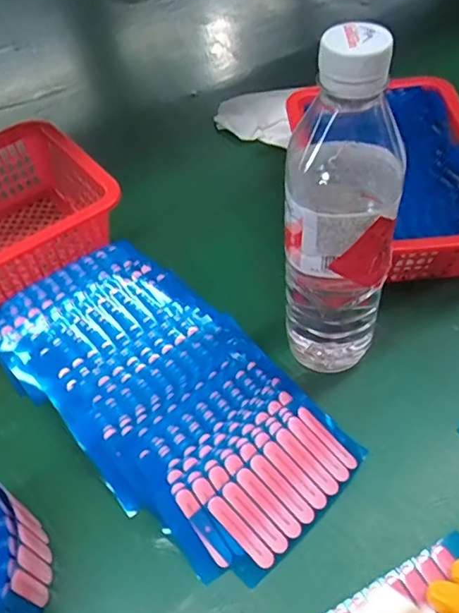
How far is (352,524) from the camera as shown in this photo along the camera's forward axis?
0.324 m

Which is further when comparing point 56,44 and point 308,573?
point 56,44

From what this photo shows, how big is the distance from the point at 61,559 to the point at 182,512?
8.0 cm

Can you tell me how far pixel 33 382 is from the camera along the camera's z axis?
400mm

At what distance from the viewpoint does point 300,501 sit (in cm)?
32.5

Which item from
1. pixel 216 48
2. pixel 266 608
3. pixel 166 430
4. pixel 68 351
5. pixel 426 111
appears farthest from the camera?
pixel 216 48

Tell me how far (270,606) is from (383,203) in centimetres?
24.3

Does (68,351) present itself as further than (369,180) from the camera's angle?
Yes

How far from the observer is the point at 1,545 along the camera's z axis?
280mm

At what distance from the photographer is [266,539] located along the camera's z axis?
0.315m

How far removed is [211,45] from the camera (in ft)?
2.433

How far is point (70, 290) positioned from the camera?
0.431 m

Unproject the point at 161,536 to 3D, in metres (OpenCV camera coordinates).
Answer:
(-0.042, 0.143, 0.330)

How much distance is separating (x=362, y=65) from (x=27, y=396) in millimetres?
313

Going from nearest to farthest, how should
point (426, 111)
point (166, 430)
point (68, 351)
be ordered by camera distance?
point (166, 430), point (68, 351), point (426, 111)

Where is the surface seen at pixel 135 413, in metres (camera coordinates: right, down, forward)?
(-0.061, 0.070, 0.353)

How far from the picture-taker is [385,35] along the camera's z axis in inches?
9.49

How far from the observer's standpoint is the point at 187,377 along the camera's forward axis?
367mm

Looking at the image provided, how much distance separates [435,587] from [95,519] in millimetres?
206

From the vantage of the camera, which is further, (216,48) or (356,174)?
(216,48)

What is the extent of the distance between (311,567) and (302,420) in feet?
0.290

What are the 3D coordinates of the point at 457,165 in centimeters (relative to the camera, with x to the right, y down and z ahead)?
(19.3, -11.9, 45.6)

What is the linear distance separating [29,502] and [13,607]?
0.080 m
